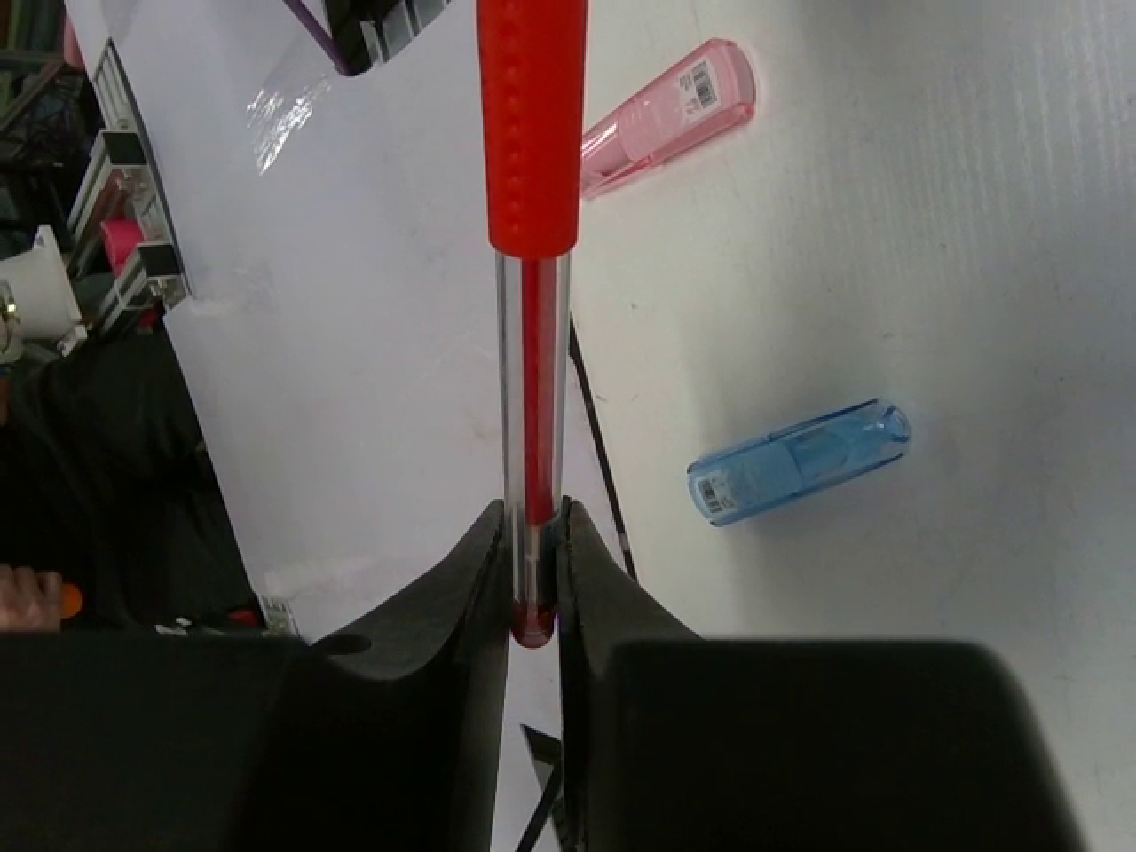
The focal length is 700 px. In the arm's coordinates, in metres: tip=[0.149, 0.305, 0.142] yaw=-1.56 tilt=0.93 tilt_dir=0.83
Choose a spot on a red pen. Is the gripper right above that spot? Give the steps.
Red pen: pixel (529, 39)
Where the gripper would land: (814, 404)
Error right in the image ≈ 0.045 m (measured parallel to the ground, though from here the point appears left of the landing spot)
Error up in the image ≈ 0.078 m
Image right, in the arm's axes = (cos(yaw), sin(yaw)) = (cos(-1.56), sin(-1.56)) = (0.011, -1.000)
Image up, in the arm's axes = (-sin(yaw), cos(yaw)) = (1.000, 0.011)
Move = error right × image right + error up × image up = 0.045 × (0.011, -1.000) + 0.078 × (1.000, 0.011) = (0.078, -0.044) m
Target = tip + move = (0.149, 0.305) + (0.078, -0.044) = (0.227, 0.261) m
Length of the move = √(0.078² + (-0.044)²) = 0.090 m
Lined up (within 0.02 m)? 0.090 ≥ 0.02, so no
